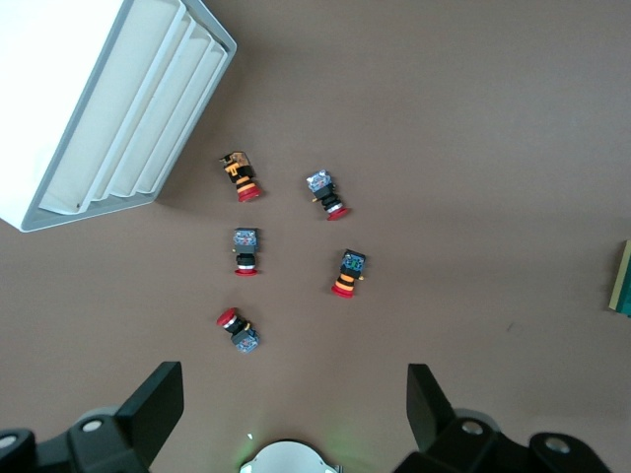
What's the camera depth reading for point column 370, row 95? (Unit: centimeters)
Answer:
59.7
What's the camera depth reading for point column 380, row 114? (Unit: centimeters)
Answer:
60.2
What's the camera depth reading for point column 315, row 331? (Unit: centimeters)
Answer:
68.1
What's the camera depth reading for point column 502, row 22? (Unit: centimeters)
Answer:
57.0
